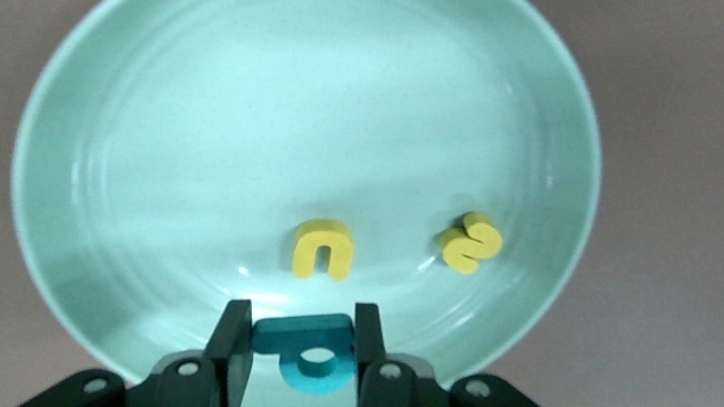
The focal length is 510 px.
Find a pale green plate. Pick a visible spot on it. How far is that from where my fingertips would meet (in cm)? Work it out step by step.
Where the fingertips would meet: at (305, 332), depth ≈ 16.4 cm
Pale green plate: at (244, 94), depth ≈ 17.2 cm
Ahead = object depth − fingertip depth = 17.2 − 16.4 = 0.8 cm
Right of the fingertips ≈ -2.1 cm
Down from the fingertips ≈ -7.8 cm
Straight-line distance = √(ahead² + right² + down²) = √(0.8² + (-2.1)² + (-7.8)²) = 8.1 cm
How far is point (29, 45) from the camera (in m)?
0.163
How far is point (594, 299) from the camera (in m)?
0.236
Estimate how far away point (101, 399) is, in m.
0.105
